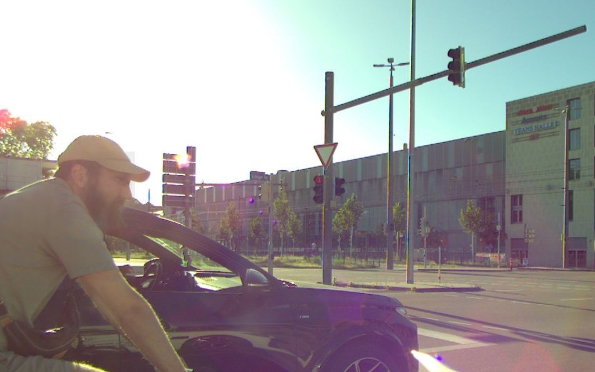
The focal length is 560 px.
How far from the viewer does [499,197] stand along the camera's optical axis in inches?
2963

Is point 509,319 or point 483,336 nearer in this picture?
point 483,336

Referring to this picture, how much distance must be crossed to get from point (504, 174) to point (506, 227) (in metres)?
6.75

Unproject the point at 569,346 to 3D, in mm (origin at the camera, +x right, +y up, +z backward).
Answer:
(3828, -2165, -7617)

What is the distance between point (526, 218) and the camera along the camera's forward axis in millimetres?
70924

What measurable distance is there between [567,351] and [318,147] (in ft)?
33.6

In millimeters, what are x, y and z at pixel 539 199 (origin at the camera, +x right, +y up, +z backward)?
(30384, -1702, -69762)

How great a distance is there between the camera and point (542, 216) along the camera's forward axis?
227 ft

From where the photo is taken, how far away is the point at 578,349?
7.45 m

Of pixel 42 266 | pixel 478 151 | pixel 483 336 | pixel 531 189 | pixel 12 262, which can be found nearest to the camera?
pixel 12 262

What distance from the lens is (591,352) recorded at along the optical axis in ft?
24.1

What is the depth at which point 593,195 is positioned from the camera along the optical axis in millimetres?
64453

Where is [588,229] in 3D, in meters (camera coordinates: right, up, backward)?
(33.90, -4.88, -64.38)

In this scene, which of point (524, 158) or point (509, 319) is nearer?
point (509, 319)

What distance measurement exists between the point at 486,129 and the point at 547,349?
74.0 m

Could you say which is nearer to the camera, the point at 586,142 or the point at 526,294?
the point at 526,294

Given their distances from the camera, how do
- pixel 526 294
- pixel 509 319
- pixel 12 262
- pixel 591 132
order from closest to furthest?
1. pixel 12 262
2. pixel 509 319
3. pixel 526 294
4. pixel 591 132

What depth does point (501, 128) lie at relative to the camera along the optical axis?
75297mm

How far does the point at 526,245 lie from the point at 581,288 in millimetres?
55961

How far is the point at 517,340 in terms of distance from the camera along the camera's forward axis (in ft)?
26.5

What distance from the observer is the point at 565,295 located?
1557 centimetres

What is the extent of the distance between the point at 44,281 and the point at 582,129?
241 ft

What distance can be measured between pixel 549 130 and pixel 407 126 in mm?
56793
